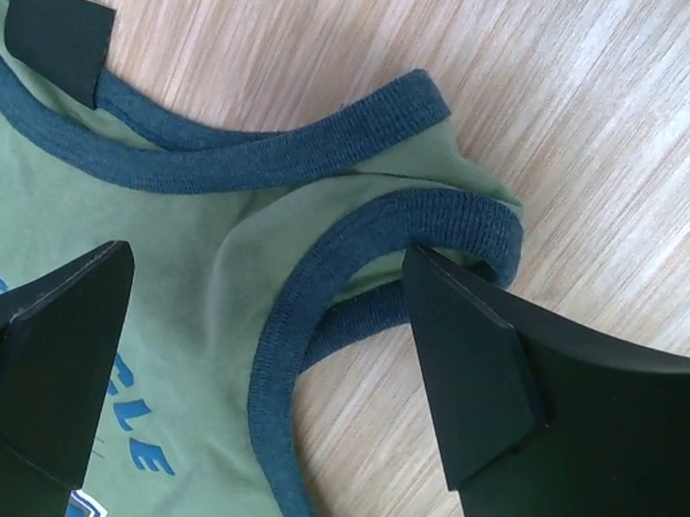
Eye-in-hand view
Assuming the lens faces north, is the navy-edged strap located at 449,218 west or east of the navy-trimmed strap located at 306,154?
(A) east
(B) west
A
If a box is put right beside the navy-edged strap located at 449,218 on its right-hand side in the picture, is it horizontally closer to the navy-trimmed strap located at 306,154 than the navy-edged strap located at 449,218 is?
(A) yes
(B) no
B
